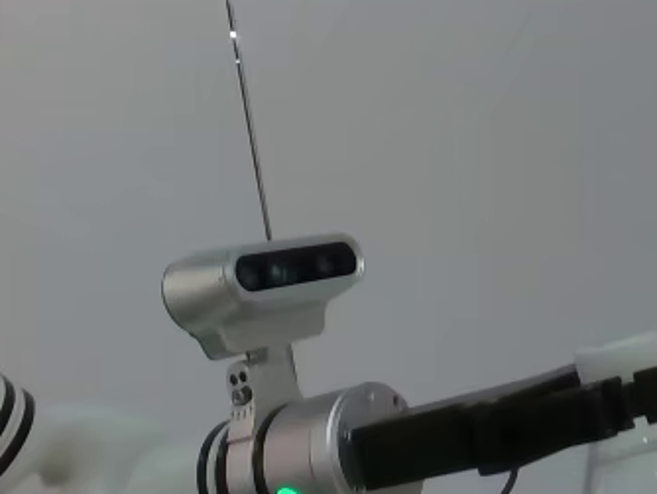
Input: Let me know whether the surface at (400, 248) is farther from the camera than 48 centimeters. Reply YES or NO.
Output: YES
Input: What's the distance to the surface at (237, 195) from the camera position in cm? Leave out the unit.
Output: 89.0
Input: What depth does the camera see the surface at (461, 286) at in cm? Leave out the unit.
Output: 91.5
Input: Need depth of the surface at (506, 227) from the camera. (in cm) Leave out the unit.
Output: 92.2
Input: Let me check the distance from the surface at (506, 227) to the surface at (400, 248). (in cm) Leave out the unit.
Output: 8.7
